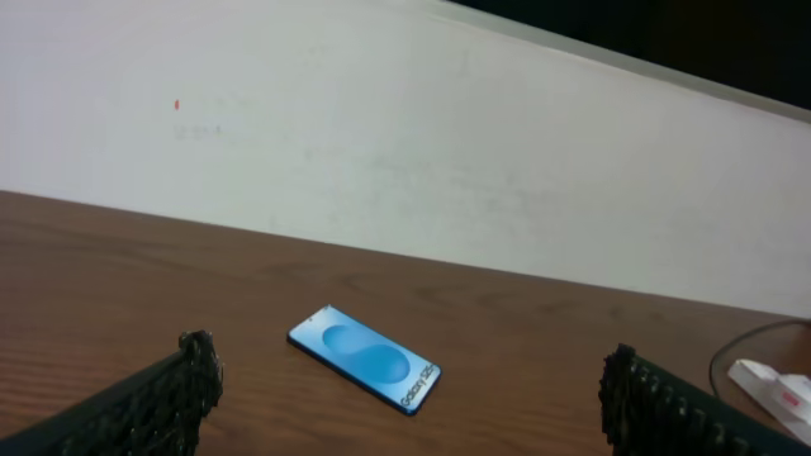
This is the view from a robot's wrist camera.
Operator: What does the phone measure lengthwise? Measure in millimetres. Just the number.
Robot: 151
